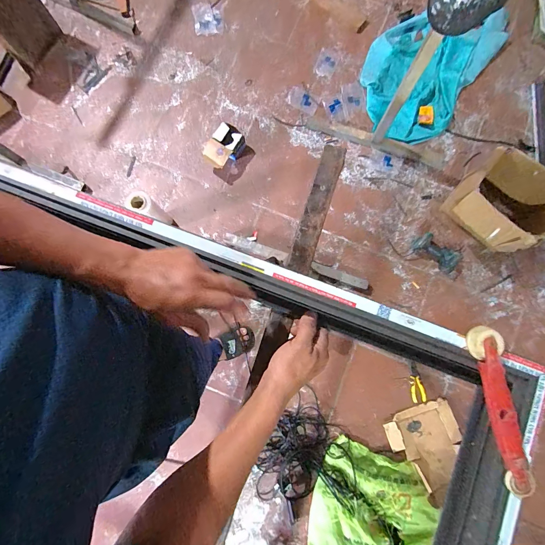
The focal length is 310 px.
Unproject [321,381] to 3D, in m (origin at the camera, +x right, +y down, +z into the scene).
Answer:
(0.201, 0.452, 1.270)

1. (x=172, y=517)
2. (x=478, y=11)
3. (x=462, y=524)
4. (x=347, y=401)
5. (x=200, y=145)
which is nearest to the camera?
(x=172, y=517)

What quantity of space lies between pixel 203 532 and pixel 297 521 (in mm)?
1120

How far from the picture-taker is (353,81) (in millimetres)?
1463

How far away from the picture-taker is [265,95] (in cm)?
145.6

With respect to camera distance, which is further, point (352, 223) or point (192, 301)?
point (352, 223)

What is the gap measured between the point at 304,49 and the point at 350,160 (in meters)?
0.61

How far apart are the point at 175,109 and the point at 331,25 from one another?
2.876 ft

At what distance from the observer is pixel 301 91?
146.1 cm

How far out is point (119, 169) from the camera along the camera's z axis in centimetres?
139.2

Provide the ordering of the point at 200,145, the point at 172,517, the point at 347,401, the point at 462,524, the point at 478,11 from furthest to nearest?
the point at 200,145
the point at 347,401
the point at 478,11
the point at 462,524
the point at 172,517

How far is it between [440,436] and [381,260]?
2.391 feet

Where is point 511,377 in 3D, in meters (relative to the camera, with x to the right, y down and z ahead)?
(0.325, 0.142, 0.415)

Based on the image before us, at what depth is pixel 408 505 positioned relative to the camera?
43.87 inches

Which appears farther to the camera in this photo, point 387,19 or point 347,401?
point 387,19

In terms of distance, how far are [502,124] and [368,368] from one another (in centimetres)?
129.5

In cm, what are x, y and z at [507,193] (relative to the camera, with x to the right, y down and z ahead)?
(94.8, -31.8, 123.4)

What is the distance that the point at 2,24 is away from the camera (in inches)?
52.93

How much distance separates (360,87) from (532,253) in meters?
1.08

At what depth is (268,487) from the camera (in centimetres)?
120.1

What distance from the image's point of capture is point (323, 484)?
46.49 inches

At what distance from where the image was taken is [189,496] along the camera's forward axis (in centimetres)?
33.0

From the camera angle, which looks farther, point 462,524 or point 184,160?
point 184,160
